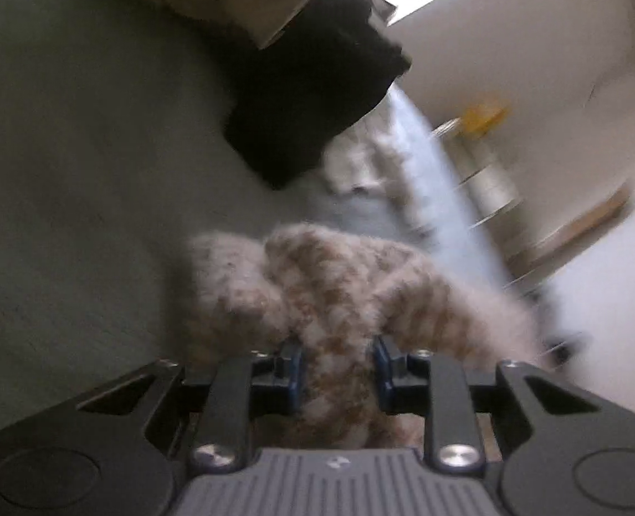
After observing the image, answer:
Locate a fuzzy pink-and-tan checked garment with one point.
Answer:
(333, 280)

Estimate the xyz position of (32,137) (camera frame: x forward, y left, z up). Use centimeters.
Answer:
(14.3, 12.3, 5.0)

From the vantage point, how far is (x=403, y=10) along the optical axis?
76.98 inches

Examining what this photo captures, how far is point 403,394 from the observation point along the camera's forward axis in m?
0.096

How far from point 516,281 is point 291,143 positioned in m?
2.179

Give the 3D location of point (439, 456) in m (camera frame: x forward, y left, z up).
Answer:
(0.062, -0.020, -0.033)

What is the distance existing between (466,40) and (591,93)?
3.880 feet

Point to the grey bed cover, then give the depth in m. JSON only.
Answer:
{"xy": [29, 191], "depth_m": 0.133}

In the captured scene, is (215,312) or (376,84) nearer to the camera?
(215,312)

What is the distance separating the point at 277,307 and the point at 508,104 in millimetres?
2792

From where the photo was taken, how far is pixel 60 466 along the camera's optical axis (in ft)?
0.182

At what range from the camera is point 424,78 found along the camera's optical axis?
223.4 centimetres

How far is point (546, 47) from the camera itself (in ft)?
6.905

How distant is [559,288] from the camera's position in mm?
2091

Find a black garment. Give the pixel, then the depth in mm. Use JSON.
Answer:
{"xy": [311, 92], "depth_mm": 334}

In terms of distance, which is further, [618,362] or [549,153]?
[549,153]

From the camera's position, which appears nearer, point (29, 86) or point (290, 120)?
point (29, 86)

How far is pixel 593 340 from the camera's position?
1858 mm

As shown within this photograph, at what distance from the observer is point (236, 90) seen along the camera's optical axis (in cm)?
32.8

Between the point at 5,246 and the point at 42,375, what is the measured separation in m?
0.047
